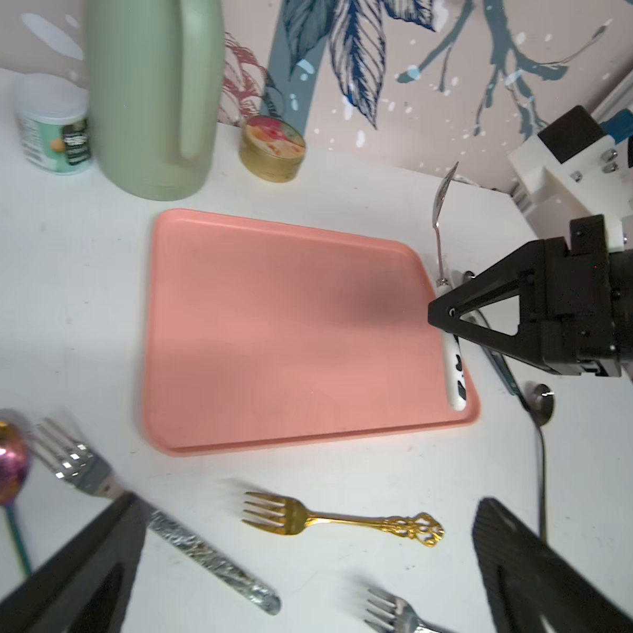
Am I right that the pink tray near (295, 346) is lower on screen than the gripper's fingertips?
No.

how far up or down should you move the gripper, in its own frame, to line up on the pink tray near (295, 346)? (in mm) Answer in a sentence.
The up/down offset of the pink tray near (295, 346) from the tool axis, in the gripper's frame, is 124 millimetres down.

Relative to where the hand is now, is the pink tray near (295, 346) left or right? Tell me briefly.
Left, judging by the image.

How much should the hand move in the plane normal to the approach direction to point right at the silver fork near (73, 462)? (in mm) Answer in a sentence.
To line the gripper up with the silver fork near (73, 462) in its own frame, it should move 180 millimetres to the left and 130 millimetres down.

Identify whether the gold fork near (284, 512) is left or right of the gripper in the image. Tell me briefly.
Going by the photo, left.

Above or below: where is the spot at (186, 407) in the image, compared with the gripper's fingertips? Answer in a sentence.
The spot at (186, 407) appears above the gripper's fingertips in the image.

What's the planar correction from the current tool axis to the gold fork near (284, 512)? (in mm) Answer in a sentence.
The in-plane displacement from the gripper axis to the gold fork near (284, 512) amounts to 23 millimetres to the left and 192 millimetres down.

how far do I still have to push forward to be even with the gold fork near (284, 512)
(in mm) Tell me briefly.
About 134 millimetres.

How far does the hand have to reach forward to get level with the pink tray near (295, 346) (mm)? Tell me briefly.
272 millimetres along the approach axis.

